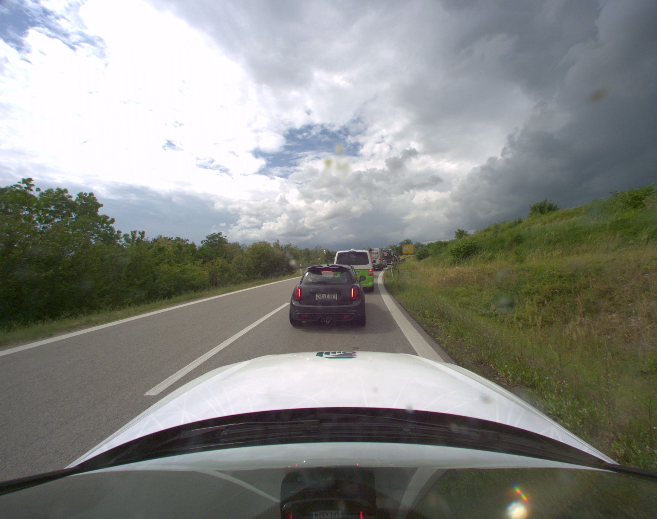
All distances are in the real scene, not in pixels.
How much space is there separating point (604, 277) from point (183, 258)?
24596 millimetres

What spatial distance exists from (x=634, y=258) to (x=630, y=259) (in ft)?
0.25

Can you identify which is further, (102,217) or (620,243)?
(102,217)

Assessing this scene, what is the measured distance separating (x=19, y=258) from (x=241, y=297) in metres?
7.94

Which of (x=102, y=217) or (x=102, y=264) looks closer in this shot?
(x=102, y=264)

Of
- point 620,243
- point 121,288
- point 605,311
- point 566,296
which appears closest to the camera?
point 605,311

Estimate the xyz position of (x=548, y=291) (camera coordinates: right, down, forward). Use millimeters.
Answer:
(6195, 948, 7066)

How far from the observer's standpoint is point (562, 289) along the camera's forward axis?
22.9 feet

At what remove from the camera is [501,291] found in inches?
313

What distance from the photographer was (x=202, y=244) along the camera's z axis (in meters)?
72.3

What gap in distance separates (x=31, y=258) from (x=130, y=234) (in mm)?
13539

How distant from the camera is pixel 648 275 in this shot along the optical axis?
18.3 feet

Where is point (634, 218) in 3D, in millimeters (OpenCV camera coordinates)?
(15382, -1970, 12530)

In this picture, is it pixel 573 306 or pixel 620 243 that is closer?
pixel 573 306

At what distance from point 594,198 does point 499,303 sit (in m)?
25.2

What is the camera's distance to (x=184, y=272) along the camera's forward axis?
16.9 meters

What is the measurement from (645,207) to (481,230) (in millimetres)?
26268

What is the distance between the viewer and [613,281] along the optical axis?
240 inches

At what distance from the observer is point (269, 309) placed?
7.65 metres

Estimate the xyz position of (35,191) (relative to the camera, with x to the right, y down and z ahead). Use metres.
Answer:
(-17.71, -3.93, 14.62)

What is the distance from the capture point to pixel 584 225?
49.0 ft

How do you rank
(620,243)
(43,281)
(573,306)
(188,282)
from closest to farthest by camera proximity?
(573,306)
(43,281)
(620,243)
(188,282)

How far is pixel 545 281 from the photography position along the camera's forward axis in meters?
7.77
